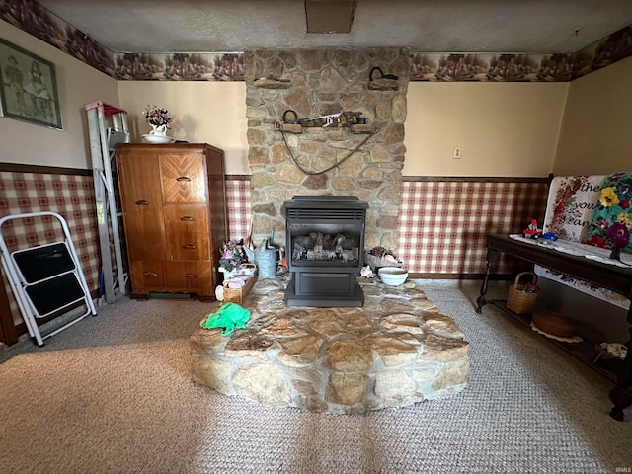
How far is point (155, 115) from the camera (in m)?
2.367
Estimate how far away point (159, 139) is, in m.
2.348
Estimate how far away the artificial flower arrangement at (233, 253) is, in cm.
246.1
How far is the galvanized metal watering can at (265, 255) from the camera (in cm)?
238.7
